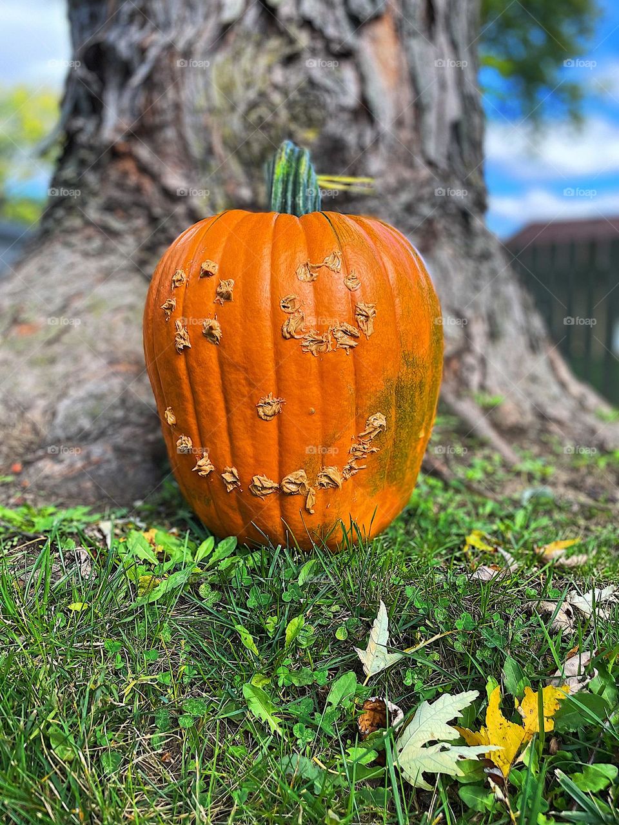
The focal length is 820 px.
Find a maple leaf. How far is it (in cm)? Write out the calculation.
Location: (512, 730)
Edges: (471, 745), (565, 686)
Size in pixels = √((565 - 471)² + (745 - 686)²) = 111 px
True size ≈ 7.5 cm
Distance from the camera = focal length × true size / size in pixels = 820 × 7.5 / 111 = 55.4 cm
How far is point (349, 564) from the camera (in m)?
0.665
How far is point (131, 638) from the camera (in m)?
0.612
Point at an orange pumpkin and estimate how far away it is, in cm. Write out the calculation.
Location: (292, 372)
Edges: (285, 147), (309, 547)
Size in pixels = √((309 - 285)² + (547 - 147)²) = 401 px
True size ≈ 33.4 cm
Distance from the camera = focal length × true size / size in pixels = 820 × 33.4 / 401 = 68.3 cm
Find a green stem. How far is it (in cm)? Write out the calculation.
Location: (292, 182)
Edges: (285, 140), (300, 216)
Size in pixels = √((300 - 285)² + (216 - 140)²) = 77 px
True size ≈ 7.0 cm
Distance from the camera = focal length × true size / size in pixels = 820 × 7.0 / 77 = 74.5 cm
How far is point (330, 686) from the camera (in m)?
0.596
